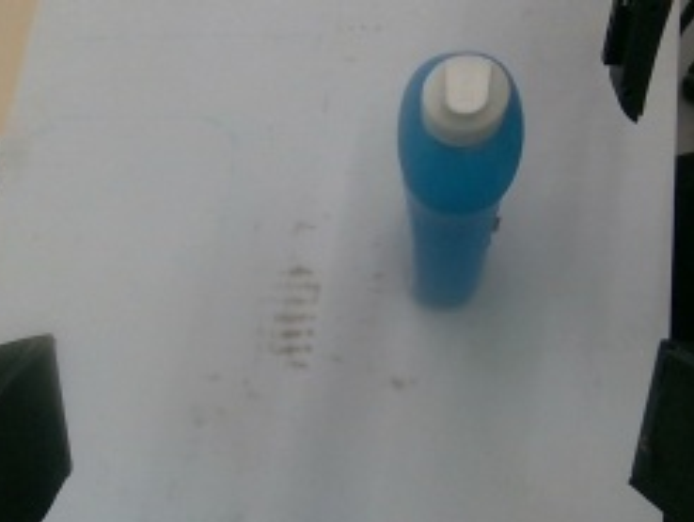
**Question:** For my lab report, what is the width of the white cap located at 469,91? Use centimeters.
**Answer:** 3.3 cm

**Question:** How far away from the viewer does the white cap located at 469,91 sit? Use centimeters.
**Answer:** 22.5 cm

